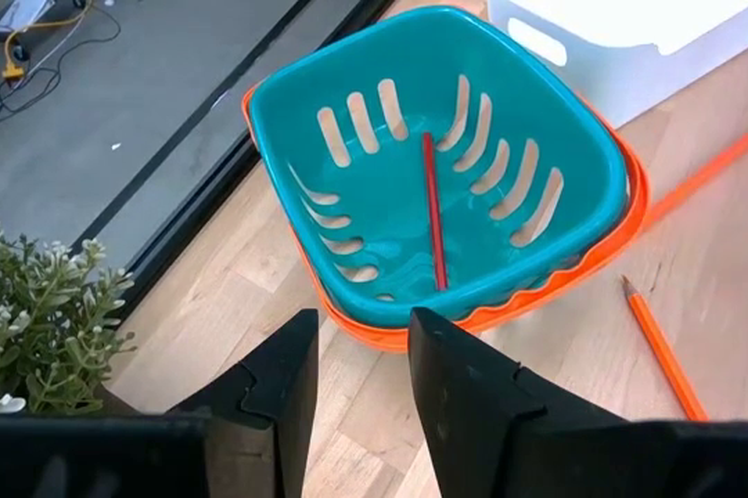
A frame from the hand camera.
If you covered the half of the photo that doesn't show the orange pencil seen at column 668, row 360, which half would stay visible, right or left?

Right.

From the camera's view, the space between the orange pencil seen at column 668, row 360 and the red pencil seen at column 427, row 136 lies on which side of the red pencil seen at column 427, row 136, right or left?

Right.

